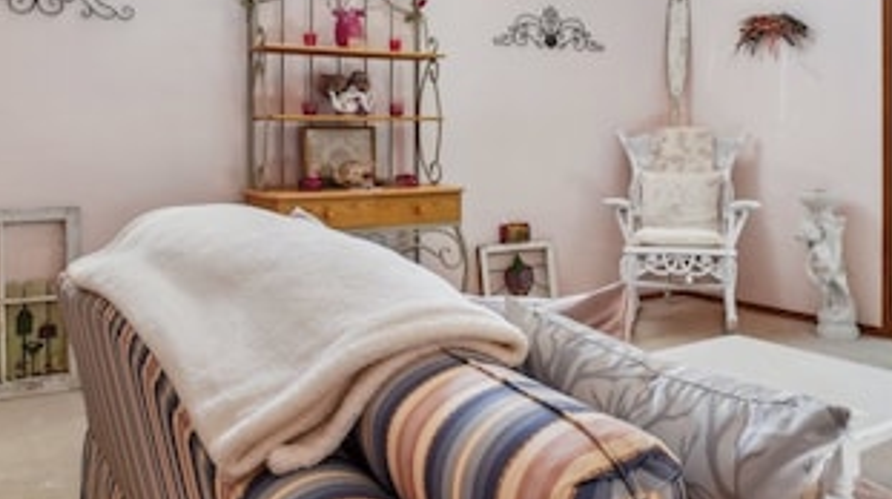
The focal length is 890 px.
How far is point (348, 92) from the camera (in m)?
4.059
